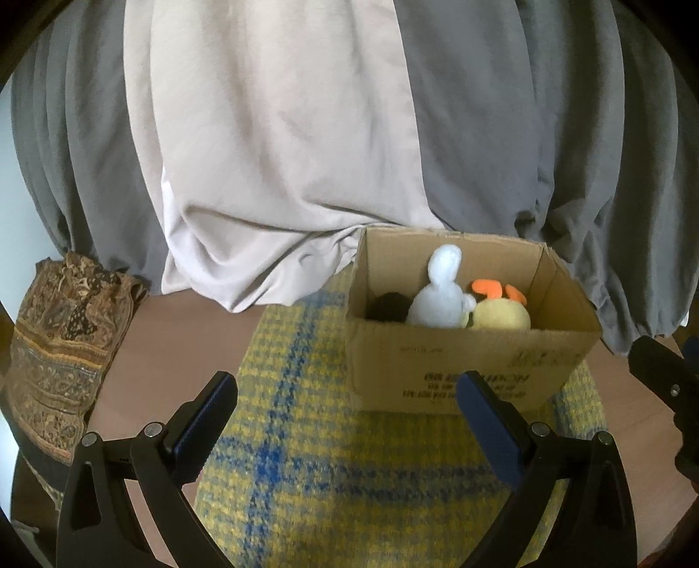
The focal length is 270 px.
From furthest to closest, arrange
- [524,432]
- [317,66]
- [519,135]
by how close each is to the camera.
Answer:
1. [519,135]
2. [317,66]
3. [524,432]

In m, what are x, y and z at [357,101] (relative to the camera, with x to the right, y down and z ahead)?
(0.013, -0.246, 0.276)

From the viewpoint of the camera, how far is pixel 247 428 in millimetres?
278

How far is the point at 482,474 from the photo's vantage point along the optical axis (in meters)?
0.215

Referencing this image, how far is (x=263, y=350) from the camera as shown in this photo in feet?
1.207

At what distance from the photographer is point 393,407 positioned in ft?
0.894

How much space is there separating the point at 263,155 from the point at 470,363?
34.8cm

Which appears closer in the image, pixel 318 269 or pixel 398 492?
pixel 398 492

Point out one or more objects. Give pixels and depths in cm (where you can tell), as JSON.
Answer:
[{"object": "pale curtain", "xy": [271, 144], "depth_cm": 32.7}, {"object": "patterned folded cloth", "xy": [57, 350]}, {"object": "brown table", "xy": [184, 337], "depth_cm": 40.0}]

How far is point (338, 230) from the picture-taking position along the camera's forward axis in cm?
46.2

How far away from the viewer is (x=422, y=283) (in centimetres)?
33.1

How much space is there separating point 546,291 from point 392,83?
1.184 feet

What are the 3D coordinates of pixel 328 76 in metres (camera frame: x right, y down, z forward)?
(-0.022, -0.267, 0.247)

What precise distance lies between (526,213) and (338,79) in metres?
0.343

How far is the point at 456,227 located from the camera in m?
0.449

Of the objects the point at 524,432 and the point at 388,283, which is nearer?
the point at 524,432

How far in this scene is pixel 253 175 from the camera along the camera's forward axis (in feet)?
1.000

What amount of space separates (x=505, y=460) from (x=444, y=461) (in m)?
0.221
